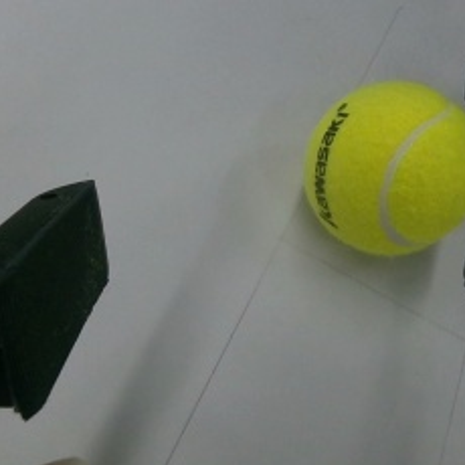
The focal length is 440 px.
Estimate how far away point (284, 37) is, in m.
0.24
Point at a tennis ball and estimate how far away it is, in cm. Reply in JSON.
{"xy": [393, 154], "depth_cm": 14.3}
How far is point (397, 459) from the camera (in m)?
0.16
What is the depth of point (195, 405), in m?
0.15
